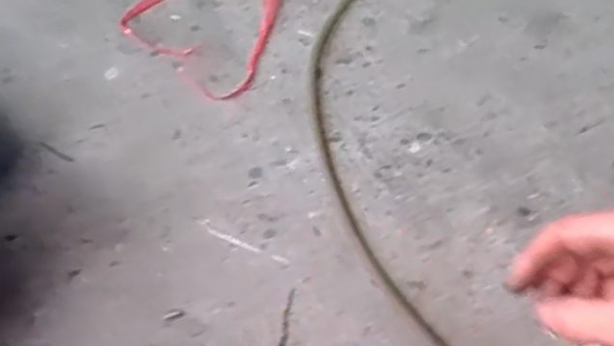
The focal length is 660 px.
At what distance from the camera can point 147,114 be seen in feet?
2.011

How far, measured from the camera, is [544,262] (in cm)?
36.2

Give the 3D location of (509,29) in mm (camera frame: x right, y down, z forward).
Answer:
(206, -146, 670)

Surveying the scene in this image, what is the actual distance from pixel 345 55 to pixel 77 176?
0.922 feet

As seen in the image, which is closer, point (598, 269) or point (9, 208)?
point (598, 269)

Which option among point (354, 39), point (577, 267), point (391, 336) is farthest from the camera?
point (354, 39)

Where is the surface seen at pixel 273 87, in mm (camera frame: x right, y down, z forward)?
(-33, -82, 631)

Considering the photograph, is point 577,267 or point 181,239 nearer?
point 577,267

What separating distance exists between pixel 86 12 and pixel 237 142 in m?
0.229

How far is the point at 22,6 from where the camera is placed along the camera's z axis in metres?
0.680

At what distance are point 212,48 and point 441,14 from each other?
0.784 feet

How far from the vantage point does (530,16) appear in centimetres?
67.9

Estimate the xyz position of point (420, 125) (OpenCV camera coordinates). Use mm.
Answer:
(106, -45, 612)

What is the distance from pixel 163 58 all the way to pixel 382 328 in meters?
0.334

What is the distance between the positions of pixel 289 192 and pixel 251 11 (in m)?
0.218

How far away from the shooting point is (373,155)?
0.593 metres

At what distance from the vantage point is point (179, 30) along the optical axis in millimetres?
667

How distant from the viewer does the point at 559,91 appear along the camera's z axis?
2.073ft

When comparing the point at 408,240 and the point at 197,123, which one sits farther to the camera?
the point at 197,123

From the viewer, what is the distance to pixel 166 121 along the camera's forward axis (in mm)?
609

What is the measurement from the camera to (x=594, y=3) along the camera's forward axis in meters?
0.684

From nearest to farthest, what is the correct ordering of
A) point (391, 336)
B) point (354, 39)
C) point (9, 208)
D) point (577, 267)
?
point (577, 267) < point (391, 336) < point (9, 208) < point (354, 39)

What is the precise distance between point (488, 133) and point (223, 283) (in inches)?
10.86
